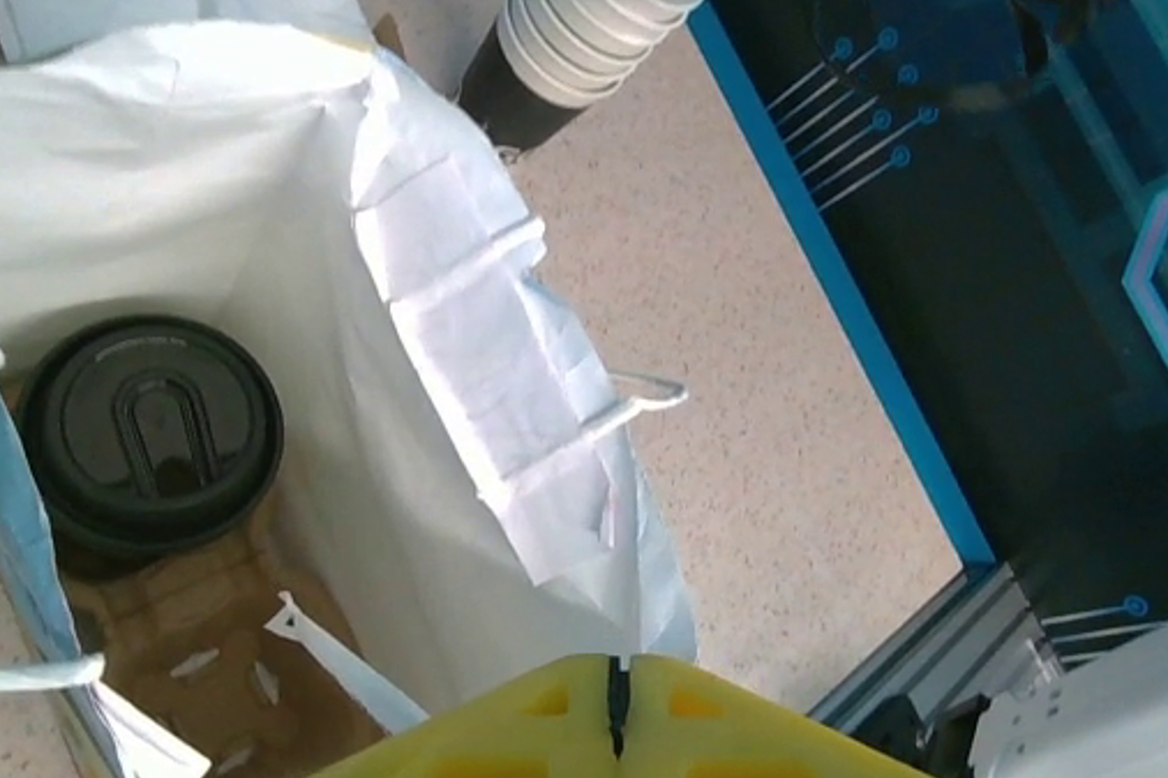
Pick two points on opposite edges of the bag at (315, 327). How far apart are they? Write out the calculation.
True size ≈ 21.8 cm
Endpoints: (14, 70), (693, 650)
Apparent size = √((693 - 14)² + (650 - 70)²) = 893 px
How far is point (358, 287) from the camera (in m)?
0.301
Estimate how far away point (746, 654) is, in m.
0.598
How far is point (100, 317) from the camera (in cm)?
35.0
